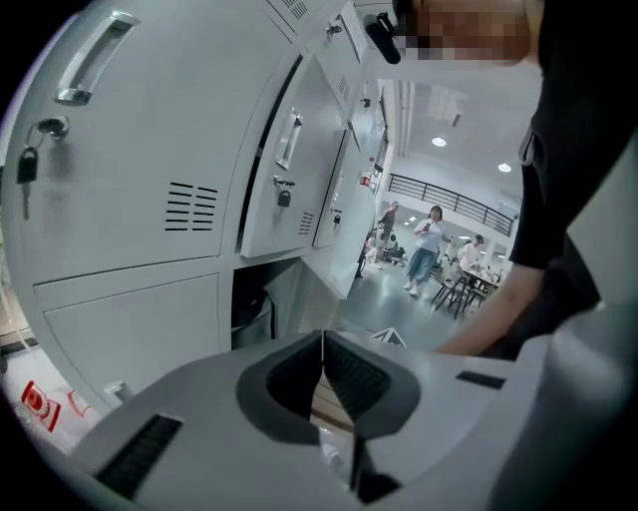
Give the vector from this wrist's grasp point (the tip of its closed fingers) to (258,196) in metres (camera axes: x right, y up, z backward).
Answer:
(-0.107, 0.148, -0.112)

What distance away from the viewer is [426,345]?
1.299 meters

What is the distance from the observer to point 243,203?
0.783 ft

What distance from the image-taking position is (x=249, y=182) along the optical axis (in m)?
0.236

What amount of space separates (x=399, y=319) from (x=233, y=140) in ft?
6.923

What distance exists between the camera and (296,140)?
247 mm

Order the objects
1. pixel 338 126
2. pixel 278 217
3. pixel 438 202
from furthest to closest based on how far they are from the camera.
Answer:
pixel 438 202 > pixel 338 126 > pixel 278 217

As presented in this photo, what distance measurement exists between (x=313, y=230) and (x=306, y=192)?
14.8cm

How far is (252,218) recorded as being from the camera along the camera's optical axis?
0.230m

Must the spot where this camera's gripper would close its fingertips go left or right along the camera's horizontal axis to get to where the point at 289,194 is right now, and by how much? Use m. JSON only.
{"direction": "left", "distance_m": 0.059}

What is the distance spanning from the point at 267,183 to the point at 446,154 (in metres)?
6.613

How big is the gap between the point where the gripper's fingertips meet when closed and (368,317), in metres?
1.718

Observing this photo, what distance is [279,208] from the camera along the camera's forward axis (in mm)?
283

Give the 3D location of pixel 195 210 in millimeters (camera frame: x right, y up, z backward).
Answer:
(-168, 61, -165)

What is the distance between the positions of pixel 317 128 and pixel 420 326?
7.189 ft

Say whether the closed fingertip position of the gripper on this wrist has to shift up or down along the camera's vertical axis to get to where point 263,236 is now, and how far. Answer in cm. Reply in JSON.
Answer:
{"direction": "up", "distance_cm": 8.8}

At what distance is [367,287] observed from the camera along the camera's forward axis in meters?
2.288

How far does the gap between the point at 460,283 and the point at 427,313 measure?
1026mm

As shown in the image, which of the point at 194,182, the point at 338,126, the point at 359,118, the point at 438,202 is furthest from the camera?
the point at 438,202

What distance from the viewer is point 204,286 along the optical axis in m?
0.210

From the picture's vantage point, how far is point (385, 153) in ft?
15.159

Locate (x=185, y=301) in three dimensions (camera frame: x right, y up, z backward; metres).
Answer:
(-0.210, -0.073, -0.183)

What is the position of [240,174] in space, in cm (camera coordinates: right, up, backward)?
(-12.6, 12.7, -20.4)

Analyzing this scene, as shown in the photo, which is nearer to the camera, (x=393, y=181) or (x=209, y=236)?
(x=209, y=236)

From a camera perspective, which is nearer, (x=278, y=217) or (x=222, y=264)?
(x=222, y=264)

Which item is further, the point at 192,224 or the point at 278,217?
the point at 278,217

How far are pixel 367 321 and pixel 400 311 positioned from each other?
644mm
